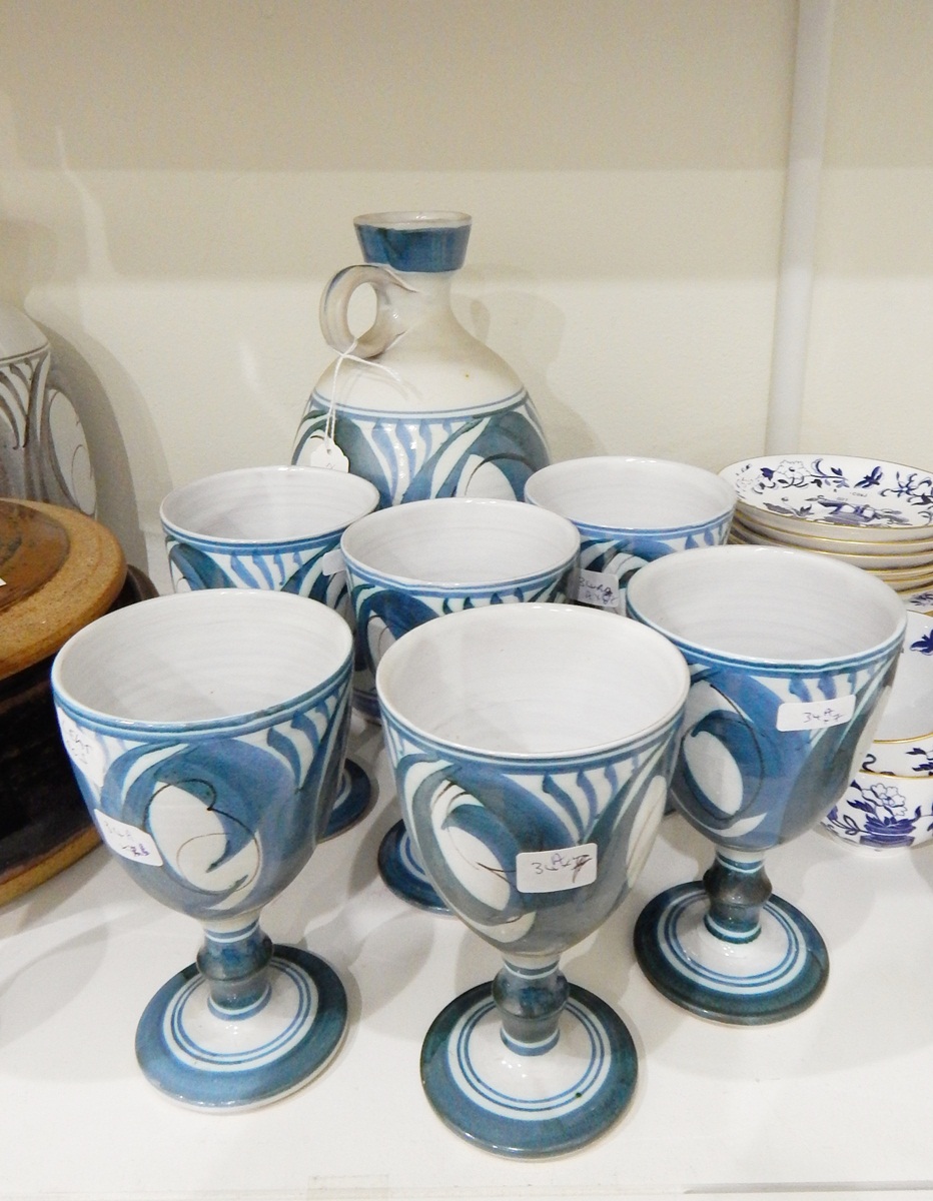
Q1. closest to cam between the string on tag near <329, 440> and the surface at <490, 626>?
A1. I'd say the surface at <490, 626>.

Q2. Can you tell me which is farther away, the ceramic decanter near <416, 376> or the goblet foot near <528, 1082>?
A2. The ceramic decanter, I'd say.

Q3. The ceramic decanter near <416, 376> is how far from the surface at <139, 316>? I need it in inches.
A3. Around 8.1 in, point to point.

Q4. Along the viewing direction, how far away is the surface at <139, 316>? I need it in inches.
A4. 31.1 in.

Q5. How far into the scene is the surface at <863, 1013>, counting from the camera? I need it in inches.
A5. That's 21.5 in.

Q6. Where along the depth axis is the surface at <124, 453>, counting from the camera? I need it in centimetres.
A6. 82.5 cm.

